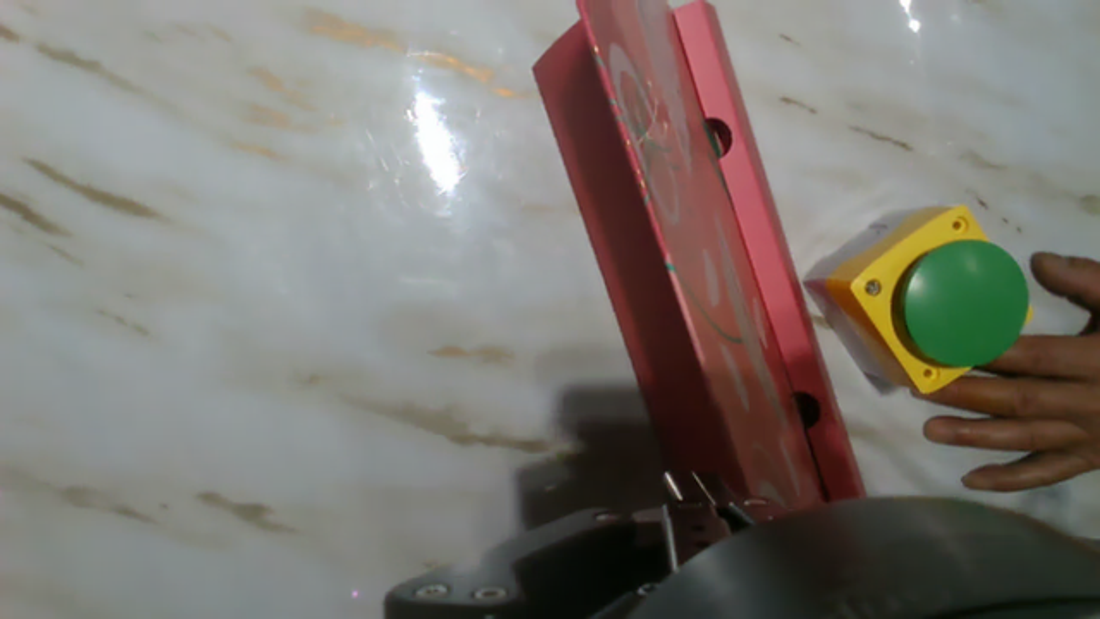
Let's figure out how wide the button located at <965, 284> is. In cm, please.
6 cm
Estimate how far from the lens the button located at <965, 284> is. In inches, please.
14 in
